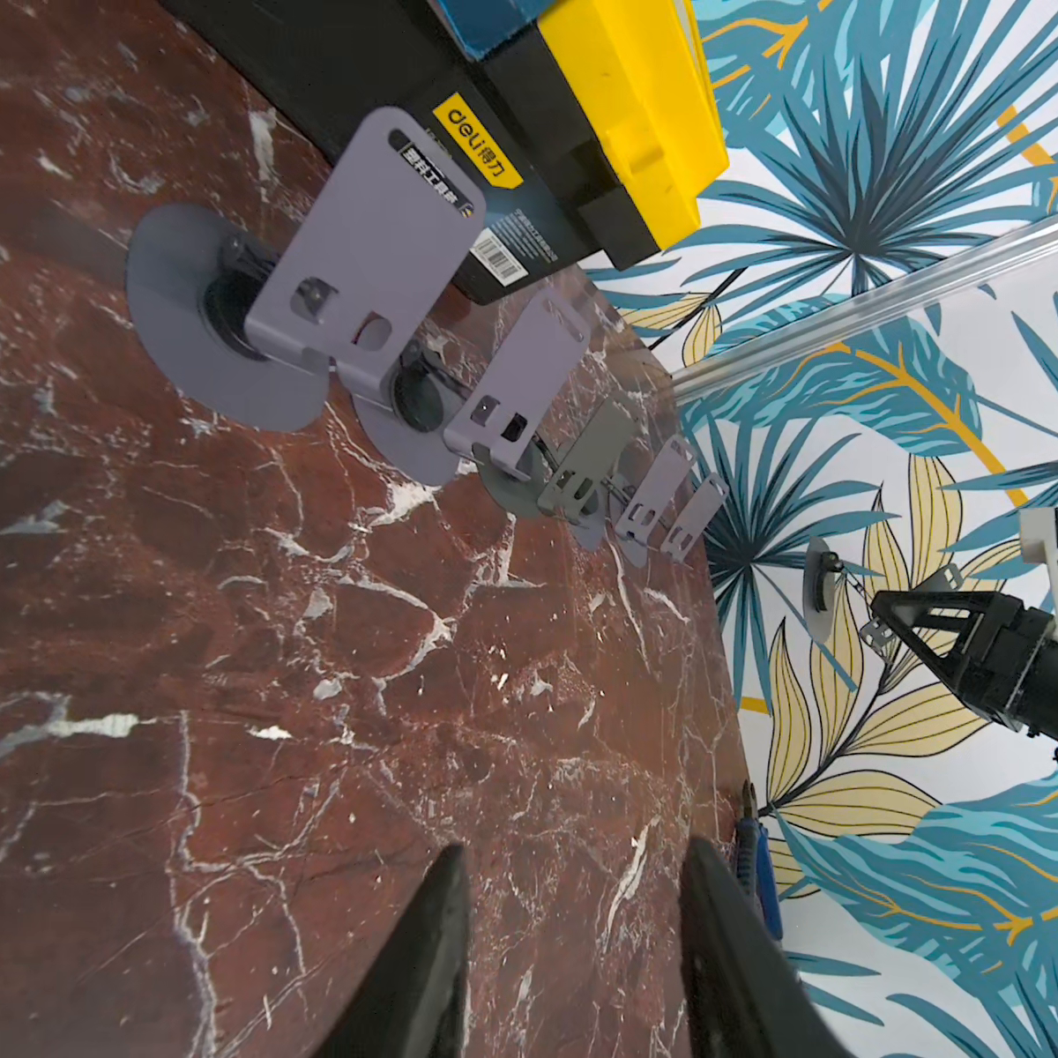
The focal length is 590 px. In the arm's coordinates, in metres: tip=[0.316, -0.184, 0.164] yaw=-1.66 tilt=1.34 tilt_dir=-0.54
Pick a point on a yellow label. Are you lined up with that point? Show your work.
Yellow label: pixel (456, 115)
Spot straight below the gripper: (74, 899)
Gap right in the picture ≈ -0.005 m (measured parallel to the ground, though from here the point appears right of the landing spot)
Gap up in the picture ≈ 0.303 m
Picture right, in the arm's axes = (cos(yaw), sin(yaw)) = (cos(-1.66), sin(-1.66)) = (-0.089, -0.996)
Picture up, in the arm's axes = (-sin(yaw), cos(yaw)) = (0.996, -0.089)
Move = gap right * picture right + gap up * picture up = -0.005 * (-0.089, -0.996) + 0.303 * (0.996, -0.089) = (0.302, -0.022) m
Goal = tip + move = (0.316, -0.184) + (0.302, -0.022) = (0.618, -0.206) m
Length of the move = sqrt(0.302^2 + (-0.022)^2) = 0.303 m
Lined up (within 0.02 m)? 0.303 >= 0.02, so no
